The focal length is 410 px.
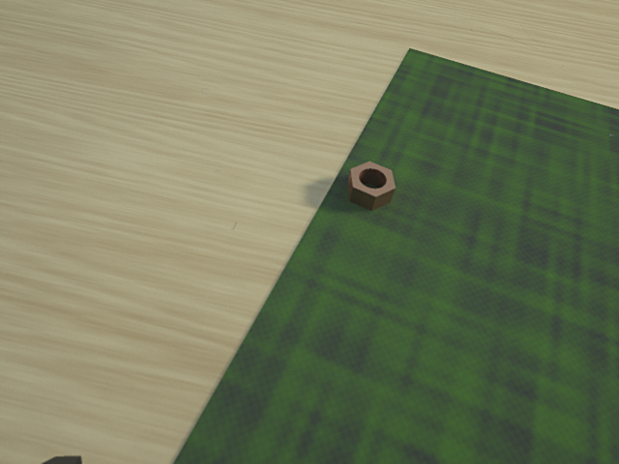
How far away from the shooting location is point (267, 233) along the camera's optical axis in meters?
0.146

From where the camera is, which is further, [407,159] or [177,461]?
[407,159]

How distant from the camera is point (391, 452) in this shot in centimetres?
10.6

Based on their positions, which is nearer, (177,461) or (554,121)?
(177,461)

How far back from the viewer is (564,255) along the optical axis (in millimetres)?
150

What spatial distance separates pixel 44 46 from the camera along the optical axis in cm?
20.4

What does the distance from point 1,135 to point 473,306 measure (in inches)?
7.54

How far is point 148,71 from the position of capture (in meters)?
0.199

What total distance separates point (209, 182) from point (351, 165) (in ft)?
0.190

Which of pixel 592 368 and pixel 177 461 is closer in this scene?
pixel 177 461

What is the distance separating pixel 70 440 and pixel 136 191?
3.31 inches

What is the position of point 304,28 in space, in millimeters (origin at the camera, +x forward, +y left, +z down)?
(235, 3, -117)

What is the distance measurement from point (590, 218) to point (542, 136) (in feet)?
0.161

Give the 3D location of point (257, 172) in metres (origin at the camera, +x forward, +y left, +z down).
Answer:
(0.163, 0.021, -0.024)

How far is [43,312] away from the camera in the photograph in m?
0.122

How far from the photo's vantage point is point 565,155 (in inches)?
7.26

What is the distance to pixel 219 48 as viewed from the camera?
0.215 metres
